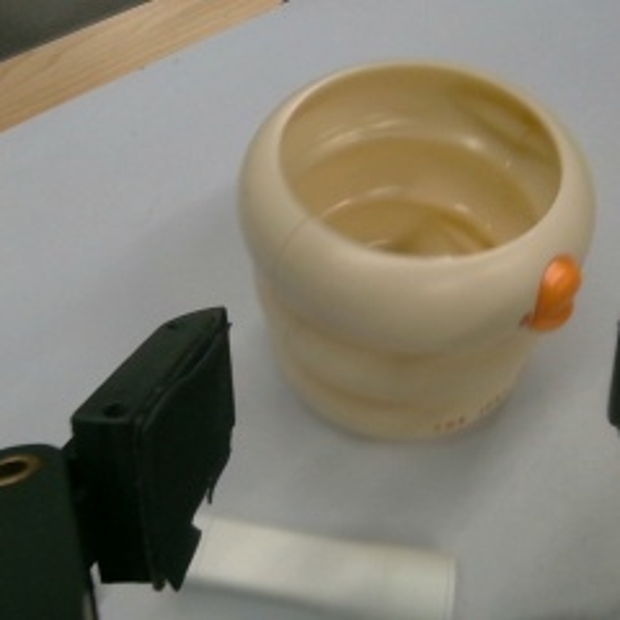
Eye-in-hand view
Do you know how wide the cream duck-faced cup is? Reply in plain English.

Width-wise, the cream duck-faced cup comes in at 90 mm.

